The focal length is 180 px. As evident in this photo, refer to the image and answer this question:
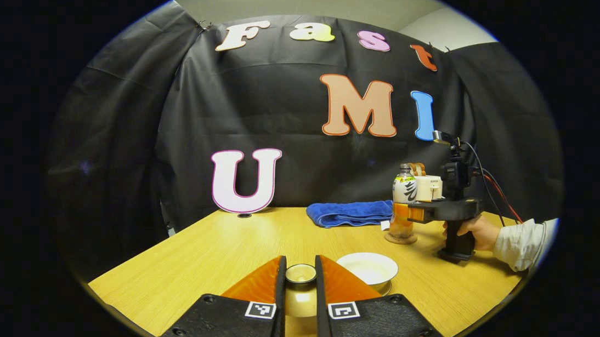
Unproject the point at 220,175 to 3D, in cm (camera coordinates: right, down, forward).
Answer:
(-32.3, 2.6, 66.5)

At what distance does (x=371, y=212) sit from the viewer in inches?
20.62

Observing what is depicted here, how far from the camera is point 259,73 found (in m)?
0.677

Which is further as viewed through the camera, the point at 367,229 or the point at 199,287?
the point at 367,229

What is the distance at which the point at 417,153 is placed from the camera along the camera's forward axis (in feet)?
2.299

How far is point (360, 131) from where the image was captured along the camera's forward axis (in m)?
0.693

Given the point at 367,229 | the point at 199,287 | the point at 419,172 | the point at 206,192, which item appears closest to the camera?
the point at 199,287

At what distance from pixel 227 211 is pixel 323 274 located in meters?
0.623

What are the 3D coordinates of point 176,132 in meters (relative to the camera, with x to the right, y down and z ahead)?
(-0.511, -0.180, 0.587)

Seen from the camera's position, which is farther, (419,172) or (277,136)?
(277,136)

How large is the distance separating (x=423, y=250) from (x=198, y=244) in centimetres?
49.9

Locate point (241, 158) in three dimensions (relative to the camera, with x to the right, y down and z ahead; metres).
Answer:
(-0.240, -0.048, 0.688)

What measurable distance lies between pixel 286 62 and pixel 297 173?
593mm

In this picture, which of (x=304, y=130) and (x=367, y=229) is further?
(x=304, y=130)

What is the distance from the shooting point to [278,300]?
0.235ft

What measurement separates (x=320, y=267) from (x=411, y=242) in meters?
0.318

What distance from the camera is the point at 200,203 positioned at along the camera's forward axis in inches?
25.21

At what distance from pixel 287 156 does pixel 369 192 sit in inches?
15.23

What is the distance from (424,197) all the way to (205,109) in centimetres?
94.6

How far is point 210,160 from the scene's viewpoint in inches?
26.57

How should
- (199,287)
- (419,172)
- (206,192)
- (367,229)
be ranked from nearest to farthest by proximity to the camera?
(199,287) → (367,229) → (419,172) → (206,192)

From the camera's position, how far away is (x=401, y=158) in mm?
709

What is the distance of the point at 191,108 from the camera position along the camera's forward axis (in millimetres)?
633
